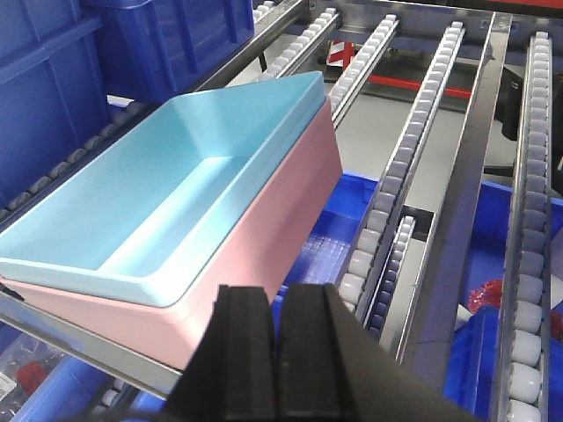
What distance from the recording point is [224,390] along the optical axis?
78mm

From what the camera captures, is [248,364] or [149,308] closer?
[248,364]

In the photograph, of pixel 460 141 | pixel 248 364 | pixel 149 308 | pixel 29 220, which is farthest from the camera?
pixel 460 141

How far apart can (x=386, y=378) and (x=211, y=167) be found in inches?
21.83

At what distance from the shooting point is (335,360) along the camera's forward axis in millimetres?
87

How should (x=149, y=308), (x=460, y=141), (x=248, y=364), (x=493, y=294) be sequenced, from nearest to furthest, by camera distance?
1. (x=248, y=364)
2. (x=149, y=308)
3. (x=460, y=141)
4. (x=493, y=294)

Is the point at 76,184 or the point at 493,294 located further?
the point at 493,294

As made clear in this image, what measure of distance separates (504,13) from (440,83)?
0.312 meters

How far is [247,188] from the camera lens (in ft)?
1.265

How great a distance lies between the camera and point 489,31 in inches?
35.09

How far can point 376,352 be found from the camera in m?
0.087

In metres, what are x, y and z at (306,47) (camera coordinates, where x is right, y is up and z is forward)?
(0.055, 0.322, 0.937)

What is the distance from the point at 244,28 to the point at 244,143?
0.367 metres

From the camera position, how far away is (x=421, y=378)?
360mm

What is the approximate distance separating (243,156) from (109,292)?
1.060ft

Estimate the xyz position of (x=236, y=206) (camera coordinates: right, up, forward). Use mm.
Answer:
(-38, -7, 374)

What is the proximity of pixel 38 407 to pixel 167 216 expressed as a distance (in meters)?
0.437

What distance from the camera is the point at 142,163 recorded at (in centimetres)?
55.8

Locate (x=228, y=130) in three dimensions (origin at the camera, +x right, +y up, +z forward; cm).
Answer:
(-7.2, 9.2, 59.2)

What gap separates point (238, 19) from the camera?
2.710 feet

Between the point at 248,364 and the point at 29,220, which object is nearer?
the point at 248,364

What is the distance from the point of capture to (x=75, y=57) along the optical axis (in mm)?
600

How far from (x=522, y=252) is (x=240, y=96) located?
1.260 feet
